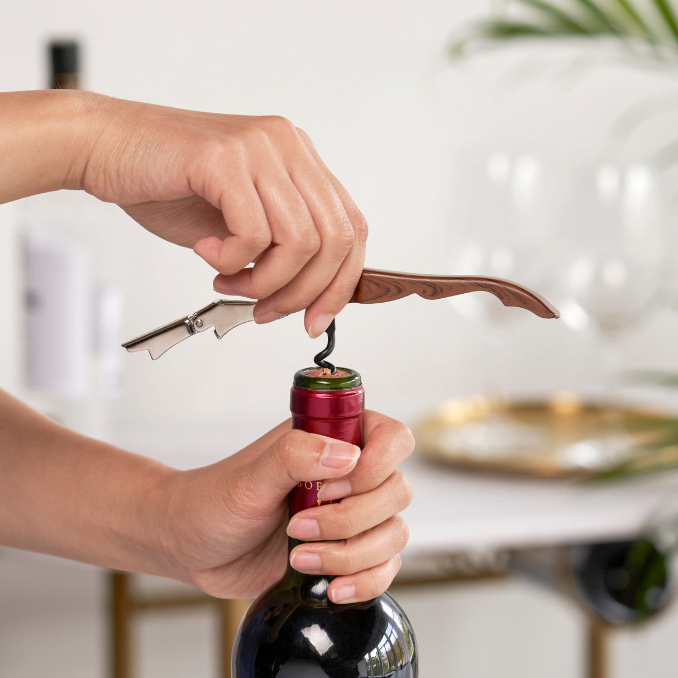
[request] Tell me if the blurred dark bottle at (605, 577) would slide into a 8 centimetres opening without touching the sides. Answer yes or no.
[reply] yes
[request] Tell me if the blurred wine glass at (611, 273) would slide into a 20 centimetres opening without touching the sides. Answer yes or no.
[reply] yes
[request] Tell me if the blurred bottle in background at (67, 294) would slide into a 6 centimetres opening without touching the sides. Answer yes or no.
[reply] no
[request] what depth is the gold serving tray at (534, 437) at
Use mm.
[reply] 1144
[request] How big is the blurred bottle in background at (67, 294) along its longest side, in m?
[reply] 0.324
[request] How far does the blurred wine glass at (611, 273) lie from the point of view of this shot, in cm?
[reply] 106.1
